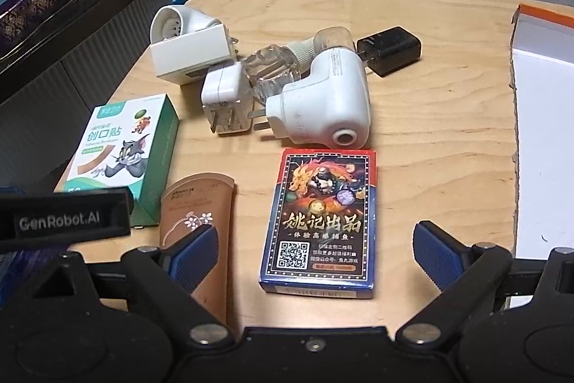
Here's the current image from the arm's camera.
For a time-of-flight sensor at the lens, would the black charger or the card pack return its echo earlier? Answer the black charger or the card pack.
the card pack
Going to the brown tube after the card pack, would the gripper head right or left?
left
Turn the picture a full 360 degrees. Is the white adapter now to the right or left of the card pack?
left
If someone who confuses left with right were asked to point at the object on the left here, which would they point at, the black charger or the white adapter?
the black charger
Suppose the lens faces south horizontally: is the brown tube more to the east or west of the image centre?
east
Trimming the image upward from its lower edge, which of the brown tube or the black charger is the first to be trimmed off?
the brown tube
